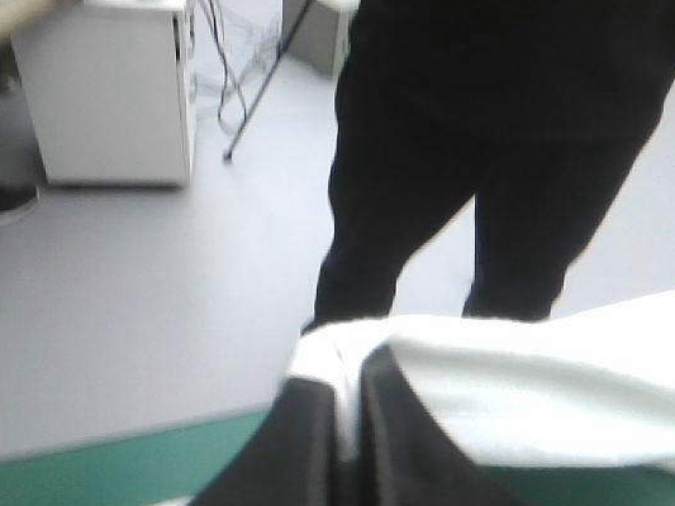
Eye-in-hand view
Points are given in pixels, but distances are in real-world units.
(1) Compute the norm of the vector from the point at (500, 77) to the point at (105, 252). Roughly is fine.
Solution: 1.2 m
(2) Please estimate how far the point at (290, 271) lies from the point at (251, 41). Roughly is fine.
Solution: 1.3 m
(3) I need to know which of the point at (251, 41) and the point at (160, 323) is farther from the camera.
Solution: The point at (251, 41)
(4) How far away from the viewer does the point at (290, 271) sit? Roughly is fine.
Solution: 1.6 m
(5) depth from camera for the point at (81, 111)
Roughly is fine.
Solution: 1.6 m
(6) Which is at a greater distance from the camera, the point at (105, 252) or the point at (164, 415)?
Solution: The point at (105, 252)
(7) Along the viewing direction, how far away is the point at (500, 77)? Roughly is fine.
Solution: 0.6 m
